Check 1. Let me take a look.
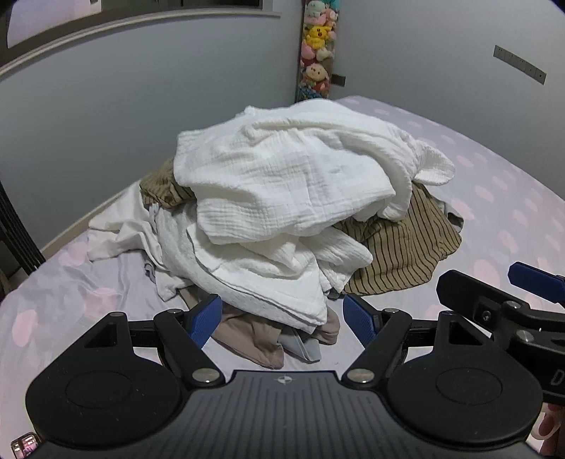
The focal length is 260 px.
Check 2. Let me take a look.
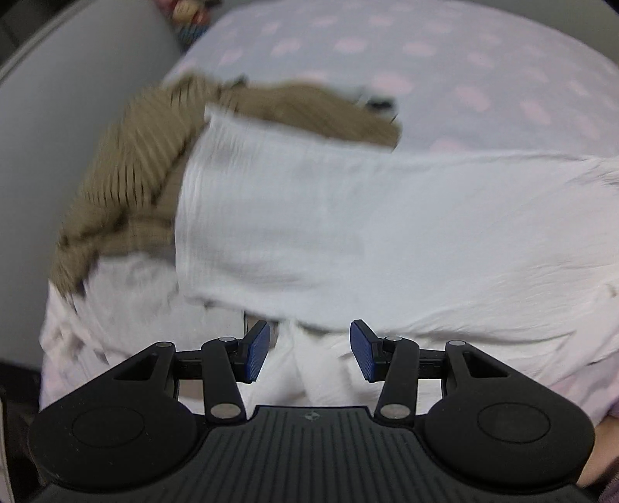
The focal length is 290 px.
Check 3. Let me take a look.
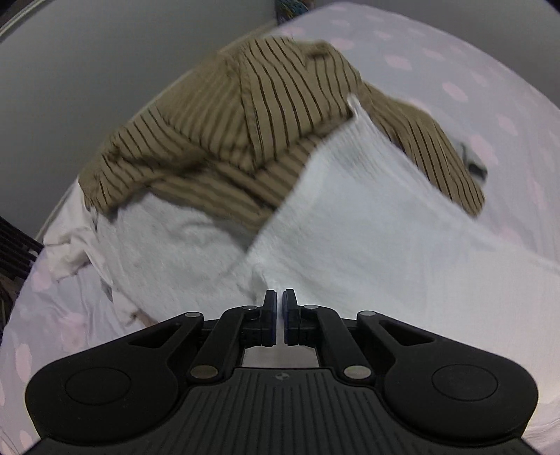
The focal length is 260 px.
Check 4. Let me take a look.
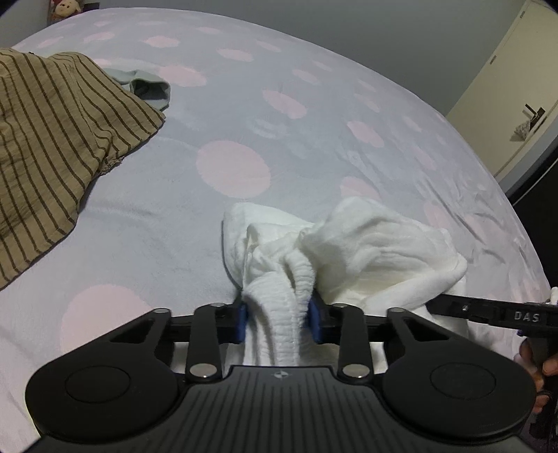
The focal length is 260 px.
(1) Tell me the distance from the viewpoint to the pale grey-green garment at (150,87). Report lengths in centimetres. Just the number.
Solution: 22.9
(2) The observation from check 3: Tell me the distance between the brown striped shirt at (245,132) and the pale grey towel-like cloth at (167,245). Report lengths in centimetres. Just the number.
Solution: 14.8
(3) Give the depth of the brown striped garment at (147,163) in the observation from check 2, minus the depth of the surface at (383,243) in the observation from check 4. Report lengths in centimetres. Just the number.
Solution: 12.4
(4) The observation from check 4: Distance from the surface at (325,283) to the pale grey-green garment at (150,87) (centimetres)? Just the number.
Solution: 27.3
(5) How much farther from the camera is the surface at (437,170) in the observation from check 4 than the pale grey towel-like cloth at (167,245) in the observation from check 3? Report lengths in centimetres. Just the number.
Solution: 18.9
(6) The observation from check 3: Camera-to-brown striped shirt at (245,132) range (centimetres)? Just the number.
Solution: 22.4
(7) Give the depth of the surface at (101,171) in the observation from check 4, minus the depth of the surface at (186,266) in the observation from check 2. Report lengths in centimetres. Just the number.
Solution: -10.8
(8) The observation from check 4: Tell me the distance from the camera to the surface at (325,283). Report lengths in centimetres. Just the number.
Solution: 13.1
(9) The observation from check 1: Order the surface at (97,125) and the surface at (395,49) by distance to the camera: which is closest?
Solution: surface at (97,125)
